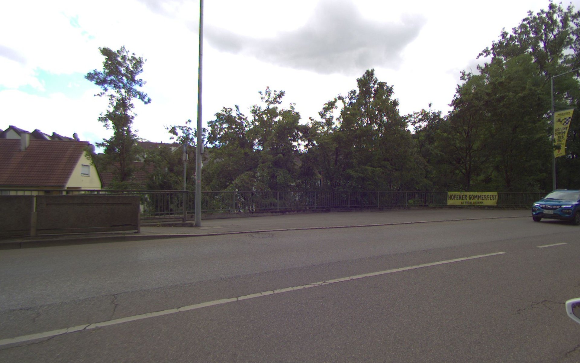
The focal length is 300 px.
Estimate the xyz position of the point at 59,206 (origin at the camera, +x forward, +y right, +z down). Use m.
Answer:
(6.86, -5.38, 0.49)

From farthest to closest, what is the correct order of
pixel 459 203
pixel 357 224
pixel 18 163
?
pixel 18 163 > pixel 459 203 > pixel 357 224

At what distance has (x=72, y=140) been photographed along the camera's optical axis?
111ft

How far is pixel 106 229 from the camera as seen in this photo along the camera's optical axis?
7.35 meters

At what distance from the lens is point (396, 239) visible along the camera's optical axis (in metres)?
8.00

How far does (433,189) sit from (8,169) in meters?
41.3

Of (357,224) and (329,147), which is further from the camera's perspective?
(329,147)

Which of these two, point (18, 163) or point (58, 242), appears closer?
point (58, 242)

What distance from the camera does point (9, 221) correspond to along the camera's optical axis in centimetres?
642

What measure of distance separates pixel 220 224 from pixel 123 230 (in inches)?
120

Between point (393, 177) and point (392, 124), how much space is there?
5.64 m

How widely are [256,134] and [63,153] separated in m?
25.4

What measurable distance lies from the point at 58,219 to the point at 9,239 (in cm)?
90

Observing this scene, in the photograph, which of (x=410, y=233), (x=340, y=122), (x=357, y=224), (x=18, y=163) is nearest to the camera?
(x=410, y=233)

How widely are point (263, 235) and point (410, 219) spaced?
23.1ft

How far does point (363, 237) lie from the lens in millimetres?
8211

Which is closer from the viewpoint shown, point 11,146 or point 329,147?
point 329,147

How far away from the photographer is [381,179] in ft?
79.1

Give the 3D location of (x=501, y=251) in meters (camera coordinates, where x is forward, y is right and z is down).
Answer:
(6.73, 4.74, 1.48)

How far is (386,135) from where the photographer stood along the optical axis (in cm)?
2250

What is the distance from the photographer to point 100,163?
52.1 feet

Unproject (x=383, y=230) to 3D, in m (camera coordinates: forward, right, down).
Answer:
(9.68, 2.98, 1.44)

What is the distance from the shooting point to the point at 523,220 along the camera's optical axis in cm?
1312
